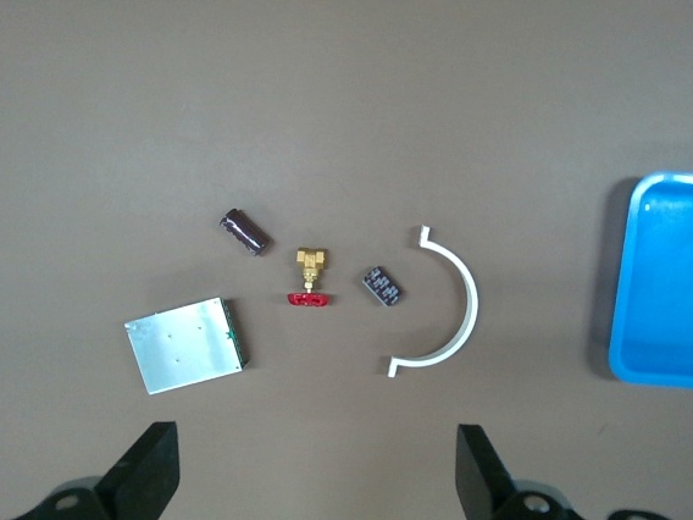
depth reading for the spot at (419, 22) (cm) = 59
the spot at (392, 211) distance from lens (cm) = 61
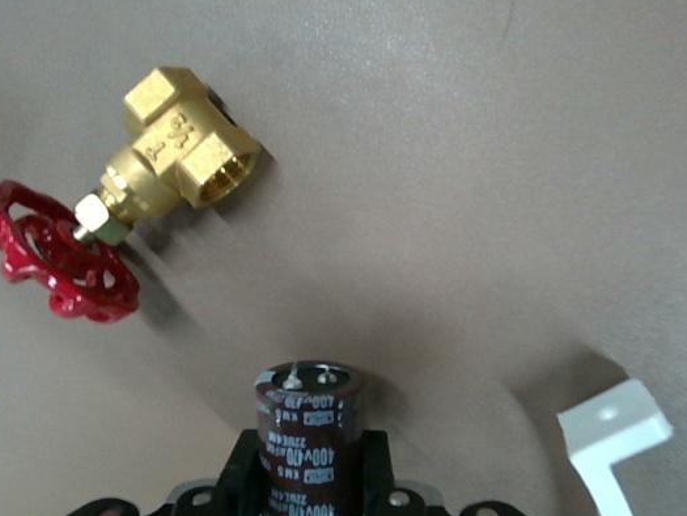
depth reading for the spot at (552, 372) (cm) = 15
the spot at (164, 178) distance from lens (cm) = 15
